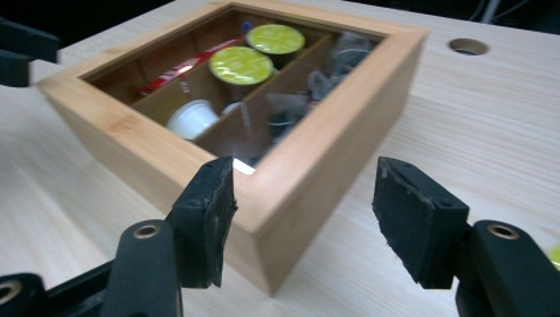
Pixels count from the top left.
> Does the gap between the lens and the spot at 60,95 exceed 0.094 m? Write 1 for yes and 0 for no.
1
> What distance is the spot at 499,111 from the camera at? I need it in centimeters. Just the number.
29.1
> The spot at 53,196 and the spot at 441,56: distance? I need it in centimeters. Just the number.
46.6
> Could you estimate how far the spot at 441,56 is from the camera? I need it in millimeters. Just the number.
373
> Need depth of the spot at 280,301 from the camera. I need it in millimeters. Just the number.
183
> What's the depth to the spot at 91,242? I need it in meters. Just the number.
0.222
